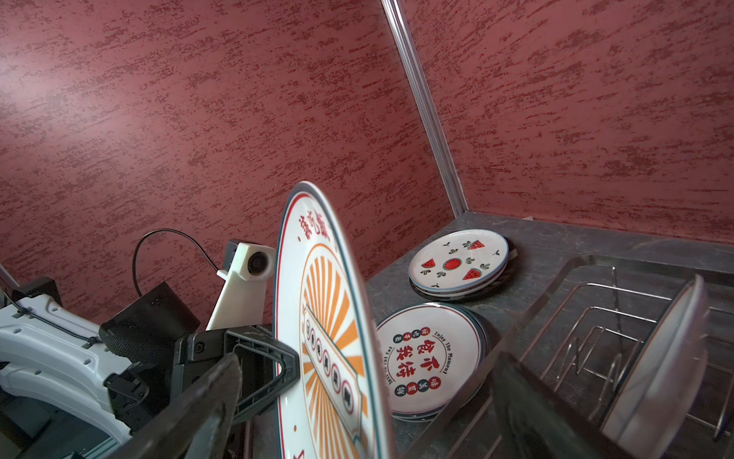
I need to know: is the watermelon plate at 457,262 over 50 inches from the camera? Answer yes or no.
Answer: No.
In terms of depth, which comes first from the camera: the surface at 119,146 or the surface at 290,421?
Answer: The surface at 290,421.
In this picture, how far from the camera is the surface at 612,180?
Answer: 18.4 inches.
What's the as-the-crow-flies distance from the surface at 429,51 to the watermelon plate at 457,262?
Answer: 20.4 inches.
How far does the surface at 429,51 lie from the point of view of this shot?
Answer: 26.4 inches.
What's the depth to the surface at 227,114?
Answer: 23.3 inches.
I want to know how far the surface at 227,114 is from the surface at 119,146.
Answer: 8.8 inches.
checking depth order, the surface at 405,335 or the surface at 295,368 nearer the camera?
Answer: The surface at 295,368.
